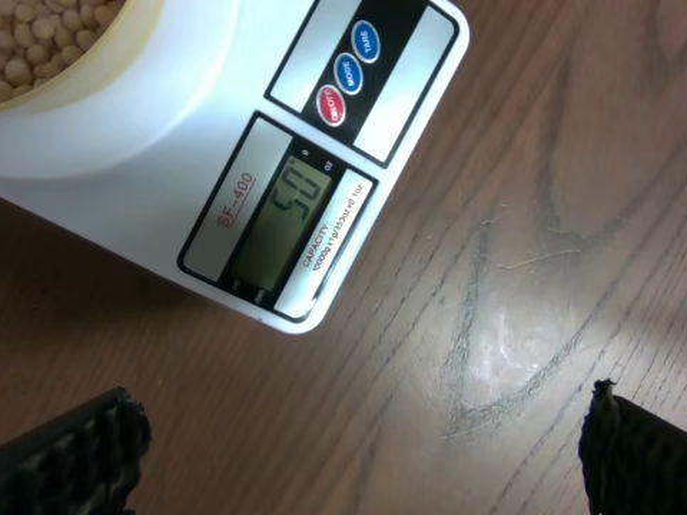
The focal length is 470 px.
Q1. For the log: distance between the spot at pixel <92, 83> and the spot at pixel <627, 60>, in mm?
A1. ~224 millimetres

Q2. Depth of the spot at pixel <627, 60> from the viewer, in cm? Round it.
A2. ~21 centimetres

